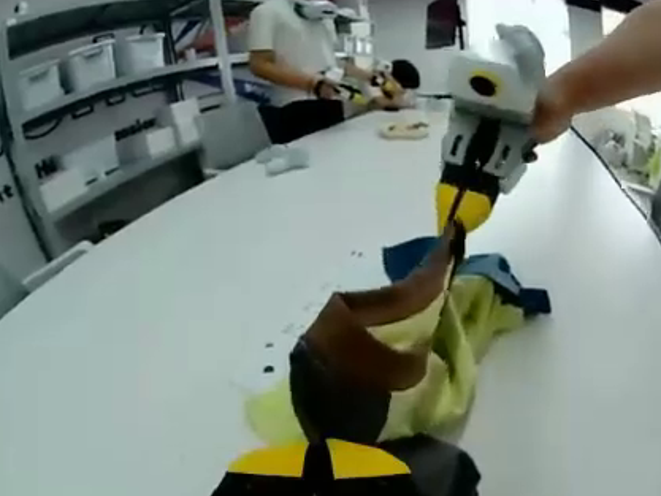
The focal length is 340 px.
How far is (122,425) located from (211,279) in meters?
0.248

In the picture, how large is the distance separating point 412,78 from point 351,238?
5.921 feet

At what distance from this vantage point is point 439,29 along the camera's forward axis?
1.756m

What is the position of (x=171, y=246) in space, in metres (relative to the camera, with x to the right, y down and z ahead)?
(-0.291, -0.009, 0.574)

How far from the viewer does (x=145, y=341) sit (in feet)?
1.164

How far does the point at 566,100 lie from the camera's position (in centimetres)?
25.4

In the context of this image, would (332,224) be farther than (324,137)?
No

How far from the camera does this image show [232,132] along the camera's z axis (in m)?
2.007

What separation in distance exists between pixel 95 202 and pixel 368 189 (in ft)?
6.585

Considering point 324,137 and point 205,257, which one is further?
point 324,137

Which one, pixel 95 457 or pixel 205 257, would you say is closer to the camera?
pixel 95 457

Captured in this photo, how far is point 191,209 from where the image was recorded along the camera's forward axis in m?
0.734

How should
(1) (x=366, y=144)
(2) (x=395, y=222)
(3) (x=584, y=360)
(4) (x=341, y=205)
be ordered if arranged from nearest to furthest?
(3) (x=584, y=360)
(2) (x=395, y=222)
(4) (x=341, y=205)
(1) (x=366, y=144)

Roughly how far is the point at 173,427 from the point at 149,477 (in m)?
0.056

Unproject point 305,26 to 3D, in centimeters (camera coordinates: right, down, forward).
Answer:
(-10.3, -97.8, 124.0)

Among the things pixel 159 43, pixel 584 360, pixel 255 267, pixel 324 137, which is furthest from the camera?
pixel 159 43

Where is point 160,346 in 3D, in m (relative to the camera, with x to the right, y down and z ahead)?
(-0.199, 0.110, 0.346)

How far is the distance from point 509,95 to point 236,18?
3.412 metres

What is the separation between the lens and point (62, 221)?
64.40 inches

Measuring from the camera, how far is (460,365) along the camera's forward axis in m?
0.241

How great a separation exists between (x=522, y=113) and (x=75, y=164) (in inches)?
83.95

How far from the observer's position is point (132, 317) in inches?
15.74

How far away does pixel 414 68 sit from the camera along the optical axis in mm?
1879
